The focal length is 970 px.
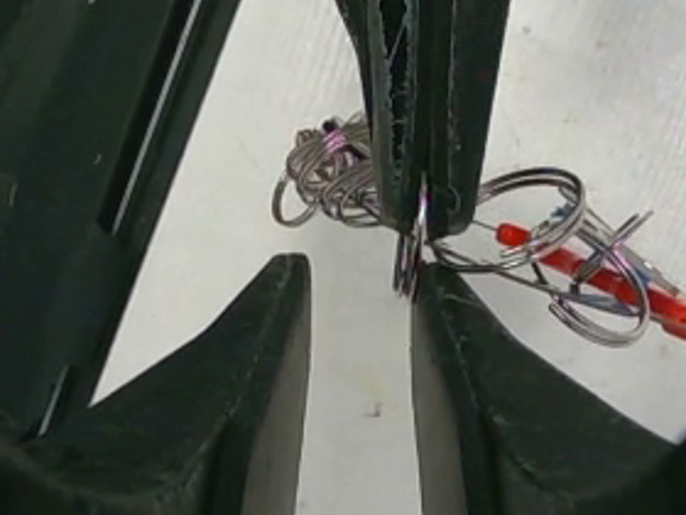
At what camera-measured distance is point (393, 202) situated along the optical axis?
0.442 feet

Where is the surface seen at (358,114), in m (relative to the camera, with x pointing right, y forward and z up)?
(0.006, 0.353, 0.053)

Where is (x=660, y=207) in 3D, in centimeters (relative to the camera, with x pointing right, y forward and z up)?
(11.0, 33.2, 1.7)

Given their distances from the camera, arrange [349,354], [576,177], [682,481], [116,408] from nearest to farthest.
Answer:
[682,481] → [116,408] → [576,177] → [349,354]

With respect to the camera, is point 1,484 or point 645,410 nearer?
point 1,484

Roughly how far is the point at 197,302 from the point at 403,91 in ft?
0.870

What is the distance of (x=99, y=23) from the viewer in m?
0.383

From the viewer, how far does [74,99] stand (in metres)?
0.388

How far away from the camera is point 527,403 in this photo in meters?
0.090

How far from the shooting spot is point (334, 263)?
365 mm

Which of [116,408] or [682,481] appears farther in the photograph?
[116,408]

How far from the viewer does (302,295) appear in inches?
5.14

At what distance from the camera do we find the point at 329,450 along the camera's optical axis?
37.0cm

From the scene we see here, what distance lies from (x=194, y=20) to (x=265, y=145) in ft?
0.193

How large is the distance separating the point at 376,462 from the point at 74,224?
0.152 m

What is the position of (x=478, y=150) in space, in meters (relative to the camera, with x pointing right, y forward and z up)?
(0.019, 0.131, 0.015)

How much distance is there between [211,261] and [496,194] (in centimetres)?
11.4

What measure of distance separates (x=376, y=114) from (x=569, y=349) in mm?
231

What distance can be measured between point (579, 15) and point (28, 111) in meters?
0.222

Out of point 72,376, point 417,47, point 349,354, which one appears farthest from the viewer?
point 72,376

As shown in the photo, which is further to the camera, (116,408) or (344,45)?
(344,45)

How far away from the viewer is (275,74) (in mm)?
365

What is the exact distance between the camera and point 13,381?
40.4cm
